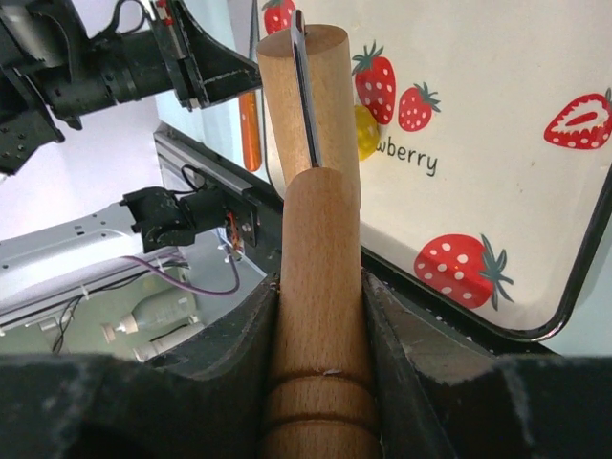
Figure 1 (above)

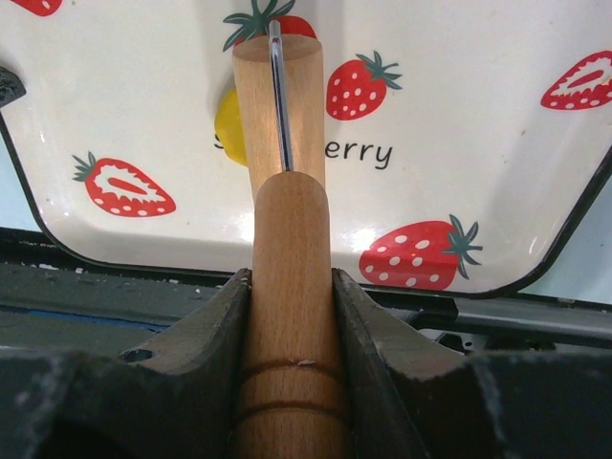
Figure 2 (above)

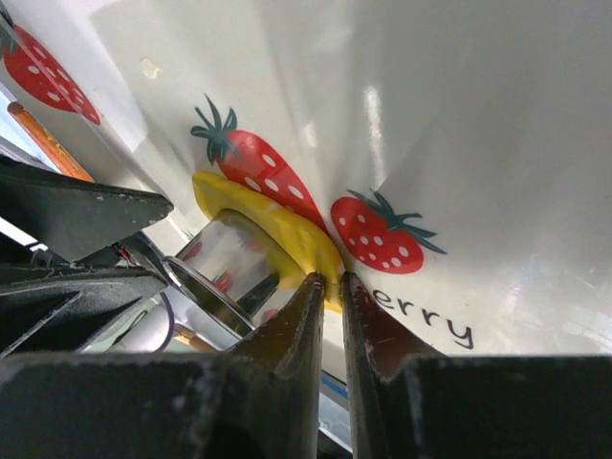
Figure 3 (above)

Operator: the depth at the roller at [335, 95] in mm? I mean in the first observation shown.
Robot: 177 millimeters
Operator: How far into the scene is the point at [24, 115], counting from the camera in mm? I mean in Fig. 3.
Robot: 282 millimeters
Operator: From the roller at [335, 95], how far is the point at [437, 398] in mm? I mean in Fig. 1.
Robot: 146 millimeters
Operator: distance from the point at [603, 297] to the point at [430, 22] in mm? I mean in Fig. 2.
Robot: 262 millimeters
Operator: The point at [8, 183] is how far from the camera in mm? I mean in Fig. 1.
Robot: 750 millimeters
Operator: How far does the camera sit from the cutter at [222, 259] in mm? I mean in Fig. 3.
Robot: 160 millimeters
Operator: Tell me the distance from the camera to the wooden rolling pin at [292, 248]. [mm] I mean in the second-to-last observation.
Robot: 127 millimeters
